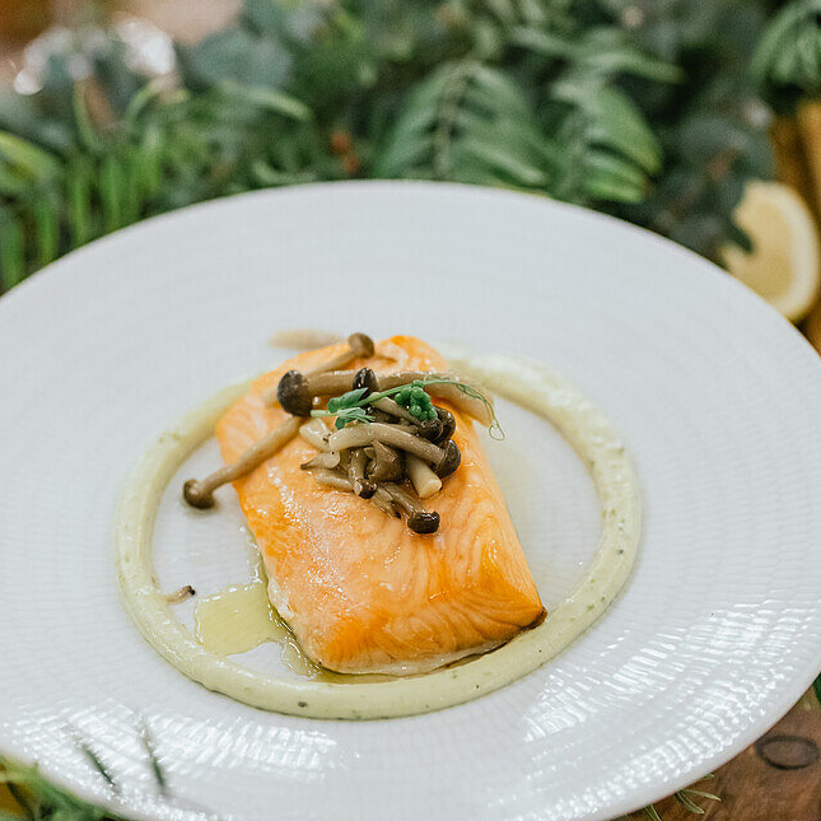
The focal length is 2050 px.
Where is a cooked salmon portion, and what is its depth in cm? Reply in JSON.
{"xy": [374, 550], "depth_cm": 61.3}
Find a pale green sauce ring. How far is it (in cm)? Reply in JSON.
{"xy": [415, 686], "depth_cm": 57.9}
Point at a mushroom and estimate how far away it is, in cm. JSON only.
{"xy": [386, 438], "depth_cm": 61.8}
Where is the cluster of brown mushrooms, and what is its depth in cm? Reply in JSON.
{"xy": [364, 442], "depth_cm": 62.3}
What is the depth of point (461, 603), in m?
0.60
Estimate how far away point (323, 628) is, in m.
0.60
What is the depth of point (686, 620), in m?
0.59
